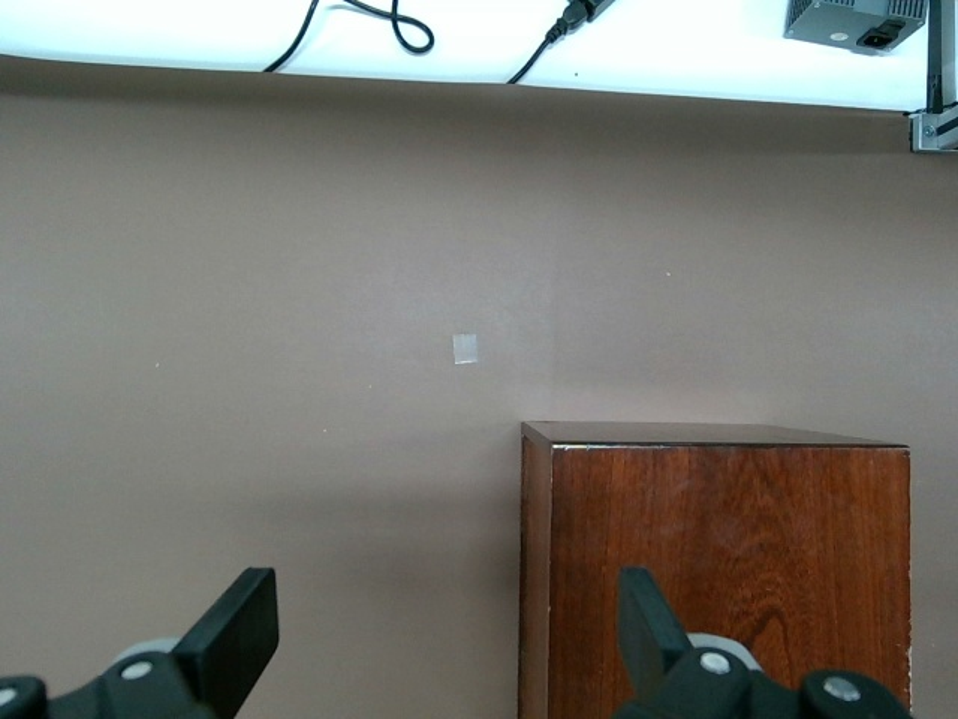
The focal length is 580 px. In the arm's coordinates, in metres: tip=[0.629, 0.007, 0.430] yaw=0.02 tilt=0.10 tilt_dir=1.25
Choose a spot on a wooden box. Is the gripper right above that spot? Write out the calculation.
Wooden box: at (770, 531)
Spot straight below the gripper: (461, 429)
Error right in the image: about 0.216 m
Error up in the image: about -0.055 m
Image right, in the arm's axes = (cos(yaw), sin(yaw)) = (cos(0.02), sin(0.02)) = (1.000, 0.020)
Image up, in the arm's axes = (-sin(yaw), cos(yaw)) = (-0.020, 1.000)
Move = error right * image right + error up * image up = 0.216 * (1.000, 0.020) + (-0.055) * (-0.020, 1.000) = (0.217, -0.051) m
Target = tip + move = (0.629, 0.007) + (0.217, -0.051) = (0.846, -0.044) m
Distance to move = sqrt(0.217^2 + (-0.051)^2) = 0.223 m
Lined up (within 0.02 m)? 0.223 >= 0.02, so no
